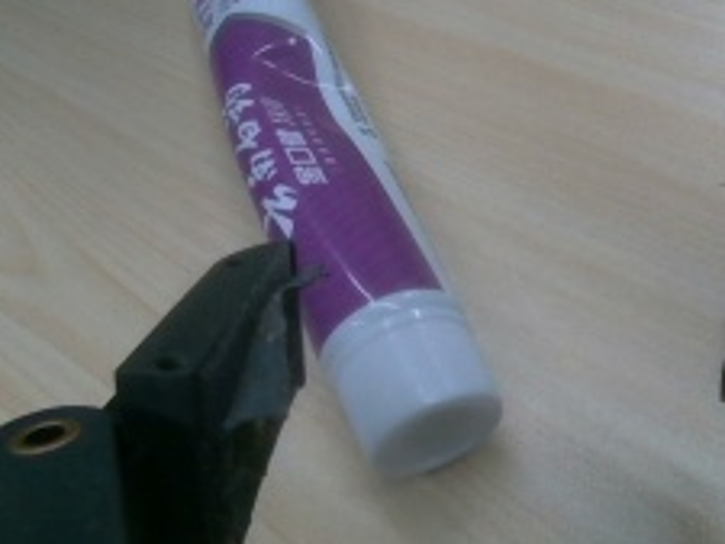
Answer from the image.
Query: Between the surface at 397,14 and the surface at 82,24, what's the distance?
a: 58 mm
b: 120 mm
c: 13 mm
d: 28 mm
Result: b: 120 mm
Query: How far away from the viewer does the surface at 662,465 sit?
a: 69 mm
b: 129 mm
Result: b: 129 mm
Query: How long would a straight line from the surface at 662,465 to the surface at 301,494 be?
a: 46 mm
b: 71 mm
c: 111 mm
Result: b: 71 mm
